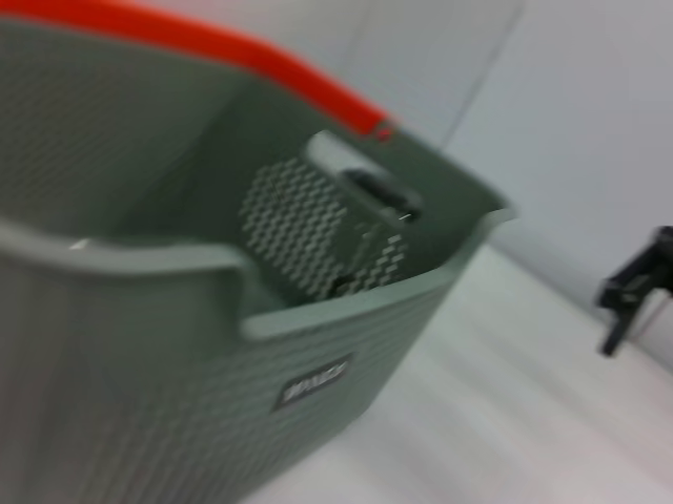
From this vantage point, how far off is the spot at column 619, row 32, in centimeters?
82.8 centimeters, roughly.

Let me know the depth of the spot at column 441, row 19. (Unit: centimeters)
94.5 centimeters from the camera.

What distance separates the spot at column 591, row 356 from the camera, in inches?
I'd estimate 30.1 inches.

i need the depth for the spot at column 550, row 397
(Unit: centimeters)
Its depth is about 63.0 centimeters.

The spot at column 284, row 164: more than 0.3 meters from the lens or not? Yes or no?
Yes

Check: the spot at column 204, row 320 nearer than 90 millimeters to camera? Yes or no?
No

